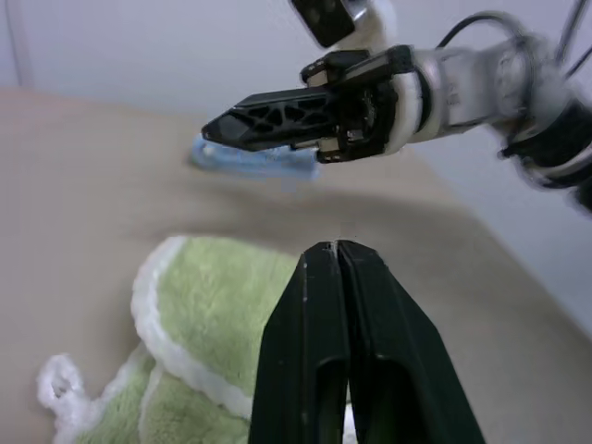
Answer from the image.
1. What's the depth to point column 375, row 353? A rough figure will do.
0.06 m.
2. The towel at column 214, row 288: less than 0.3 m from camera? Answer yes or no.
Yes.
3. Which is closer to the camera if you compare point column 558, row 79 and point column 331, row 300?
Point column 331, row 300.
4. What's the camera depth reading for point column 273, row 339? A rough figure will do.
0.06 m.
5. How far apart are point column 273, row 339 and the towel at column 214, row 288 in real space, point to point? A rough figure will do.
0.13 m.
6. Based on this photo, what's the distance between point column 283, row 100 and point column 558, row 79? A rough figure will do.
0.18 m.
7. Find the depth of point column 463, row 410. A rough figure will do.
0.05 m.
